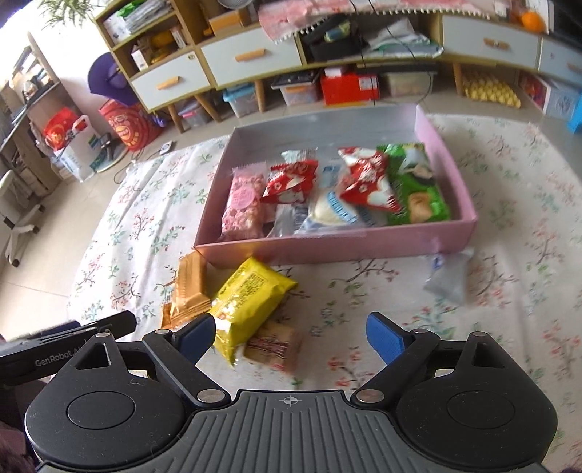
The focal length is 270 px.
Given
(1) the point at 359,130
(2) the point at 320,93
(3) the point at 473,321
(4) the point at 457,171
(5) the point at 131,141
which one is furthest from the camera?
(5) the point at 131,141

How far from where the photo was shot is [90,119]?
1215mm

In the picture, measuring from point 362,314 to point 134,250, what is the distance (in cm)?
30.2

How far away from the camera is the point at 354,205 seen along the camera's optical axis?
0.701 ft

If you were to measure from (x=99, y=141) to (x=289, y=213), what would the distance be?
5.701 feet

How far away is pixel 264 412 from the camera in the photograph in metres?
0.053

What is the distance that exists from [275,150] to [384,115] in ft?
0.502

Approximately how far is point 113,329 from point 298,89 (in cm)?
107.7

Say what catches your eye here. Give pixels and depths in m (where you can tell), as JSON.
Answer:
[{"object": "pale clear packet", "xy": [449, 275]}, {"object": "pink bar", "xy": [244, 204], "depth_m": 0.250}, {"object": "orange wafer pack", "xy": [191, 287], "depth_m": 0.230}, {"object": "green pack", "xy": [415, 182], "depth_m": 0.216}, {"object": "floral cloth", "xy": [146, 204], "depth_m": 0.379}, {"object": "tan pack", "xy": [275, 342], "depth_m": 0.196}]

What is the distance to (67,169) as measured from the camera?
1273 mm

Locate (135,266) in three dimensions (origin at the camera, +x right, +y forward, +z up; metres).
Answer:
(-0.204, 0.313, -0.020)

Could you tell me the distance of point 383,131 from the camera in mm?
321

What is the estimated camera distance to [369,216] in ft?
0.716

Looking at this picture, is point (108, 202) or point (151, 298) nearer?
point (151, 298)

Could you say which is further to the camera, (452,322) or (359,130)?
(359,130)

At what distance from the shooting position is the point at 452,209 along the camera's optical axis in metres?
0.229

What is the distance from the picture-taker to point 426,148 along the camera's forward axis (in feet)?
0.919

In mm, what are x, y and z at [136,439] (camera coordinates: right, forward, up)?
(-31, 38, -38)
